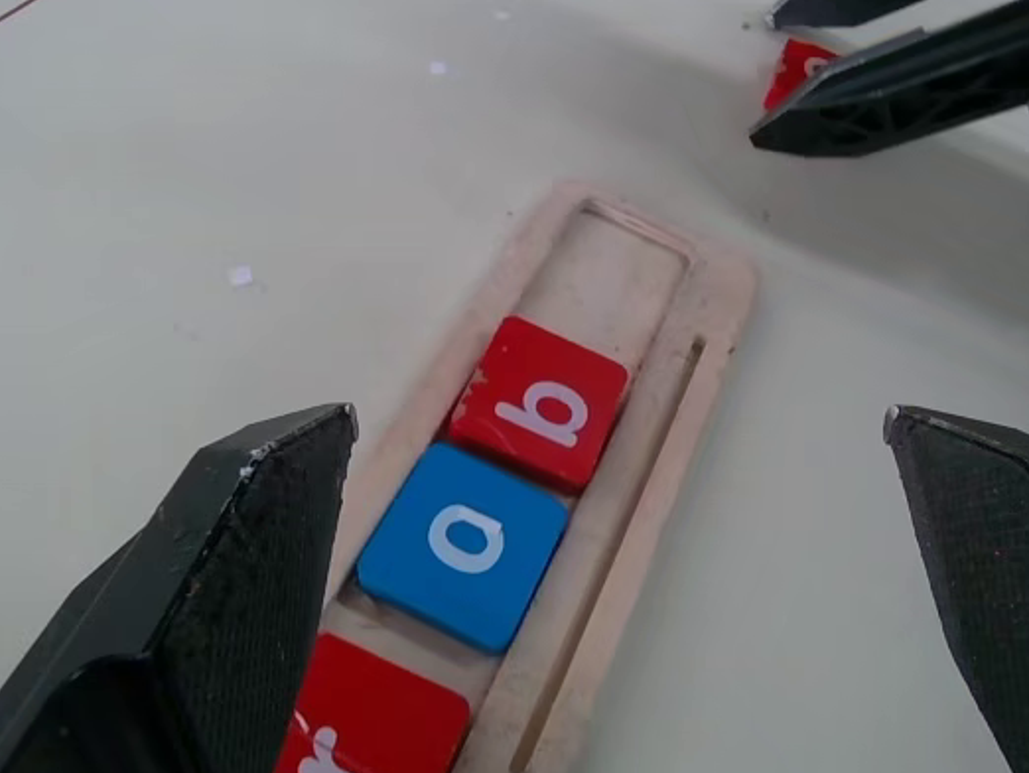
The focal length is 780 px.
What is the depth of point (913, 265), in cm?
21.6
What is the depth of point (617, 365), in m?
0.175
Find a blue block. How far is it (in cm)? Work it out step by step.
Position in the image: (466, 539)
Opposite edges: (426, 619), (501, 469)
Apparent span = sqrt((501 - 426)^2 + (619 - 469)^2) = 168 px
Physical span ≈ 3.2 cm
Distance = focal length * physical span / apparent span = 780 * 3.2 / 168 = 14.9 cm
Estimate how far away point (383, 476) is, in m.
0.156
